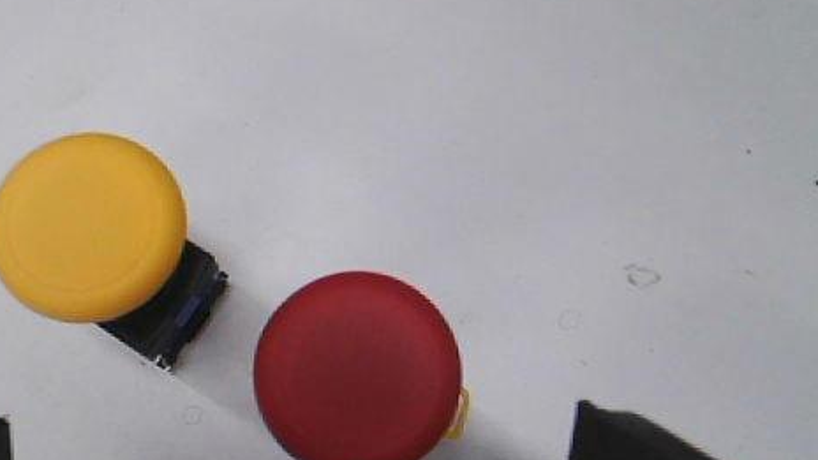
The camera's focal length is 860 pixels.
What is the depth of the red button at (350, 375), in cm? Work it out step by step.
True span ≈ 3.8 cm
Opposite edges: (254, 375), (461, 375)
Apparent span = 461 - 254 = 207 px
Depth = focal length · true span / apparent span = 860 · 3.8 / 207 = 15.8 cm
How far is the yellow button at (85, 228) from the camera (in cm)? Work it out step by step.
True span ≈ 3.8 cm
Opposite edges: (18, 296), (158, 157)
Apparent span = √((158 - 18)² + (296 - 157)²) = 197 px
Depth = focal length · true span / apparent span = 860 · 3.8 / 197 = 16.6 cm
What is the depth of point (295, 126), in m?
0.25
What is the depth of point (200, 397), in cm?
23.3
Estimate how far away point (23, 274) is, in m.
0.17
